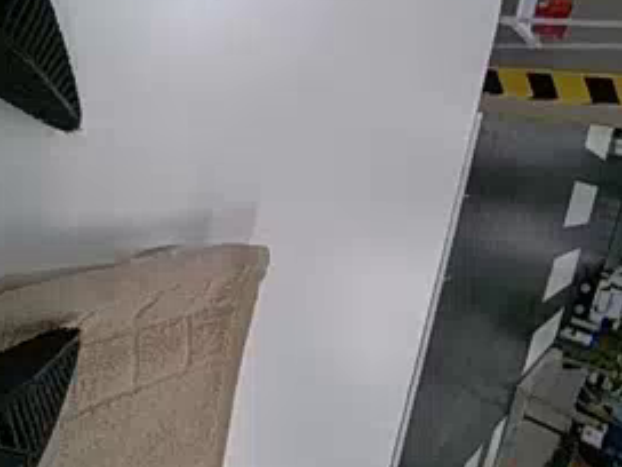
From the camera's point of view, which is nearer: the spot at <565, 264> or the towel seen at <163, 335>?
towel seen at <163, 335>
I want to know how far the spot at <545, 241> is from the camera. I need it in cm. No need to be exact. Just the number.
544
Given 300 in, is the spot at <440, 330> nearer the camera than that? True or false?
True.
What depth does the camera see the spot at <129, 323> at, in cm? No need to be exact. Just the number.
22
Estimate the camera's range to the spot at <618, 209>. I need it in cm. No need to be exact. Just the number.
979
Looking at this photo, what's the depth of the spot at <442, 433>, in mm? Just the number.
4235
